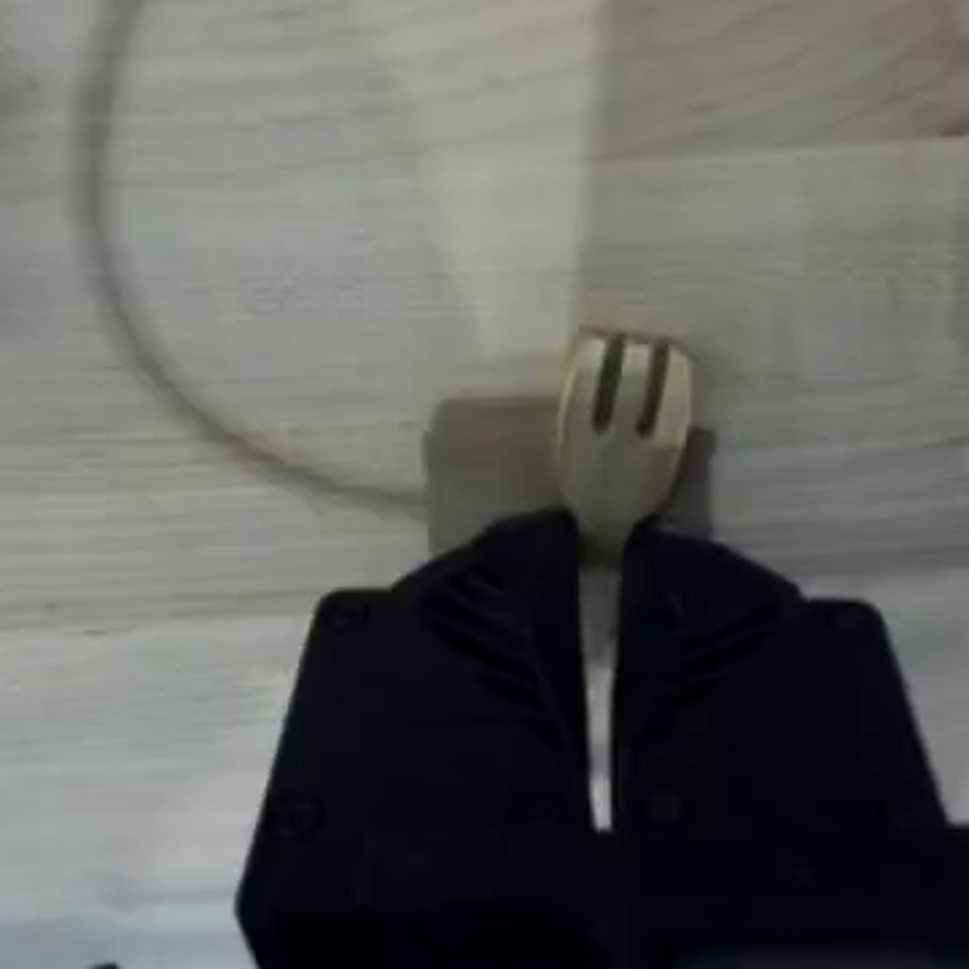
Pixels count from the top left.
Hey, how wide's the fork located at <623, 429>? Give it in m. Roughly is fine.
0.03 m
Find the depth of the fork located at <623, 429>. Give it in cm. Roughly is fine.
20 cm
